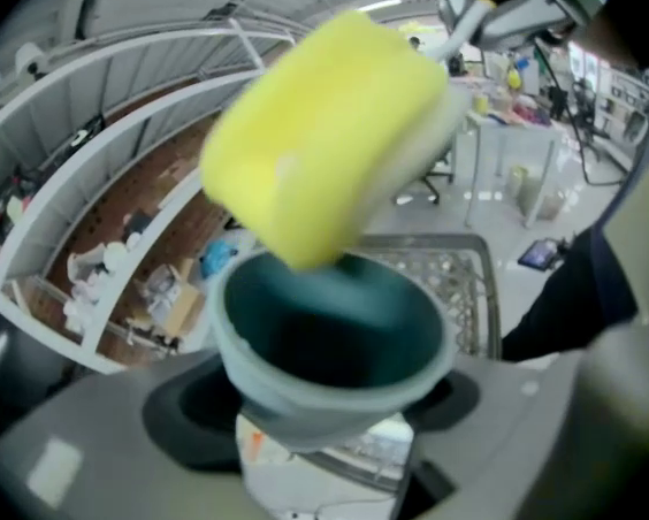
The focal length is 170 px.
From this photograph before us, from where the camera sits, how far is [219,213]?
4.467 feet

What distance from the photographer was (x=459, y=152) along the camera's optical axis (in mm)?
1554

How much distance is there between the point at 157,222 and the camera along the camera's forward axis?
49.9 centimetres

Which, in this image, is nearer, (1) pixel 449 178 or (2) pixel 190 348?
(2) pixel 190 348

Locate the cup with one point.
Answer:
(333,351)

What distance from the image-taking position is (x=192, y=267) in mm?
1010

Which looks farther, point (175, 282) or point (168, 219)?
point (175, 282)

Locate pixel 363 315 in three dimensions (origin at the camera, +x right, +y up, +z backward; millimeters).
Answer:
(21, -30, -90)

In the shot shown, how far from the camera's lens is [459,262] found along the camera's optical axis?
0.385 meters

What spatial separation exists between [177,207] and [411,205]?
157.1 centimetres

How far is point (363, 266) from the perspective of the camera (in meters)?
0.086

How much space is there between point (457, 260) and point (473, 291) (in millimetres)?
90

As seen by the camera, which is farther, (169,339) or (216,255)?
(216,255)

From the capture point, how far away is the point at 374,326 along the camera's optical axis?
0.283 ft

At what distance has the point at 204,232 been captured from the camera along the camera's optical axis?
4.086 ft

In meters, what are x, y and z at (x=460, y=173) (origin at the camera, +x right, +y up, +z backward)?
(1.345, 0.847, -1.354)

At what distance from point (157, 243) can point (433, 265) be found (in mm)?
1536

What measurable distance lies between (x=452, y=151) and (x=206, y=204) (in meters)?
2.164
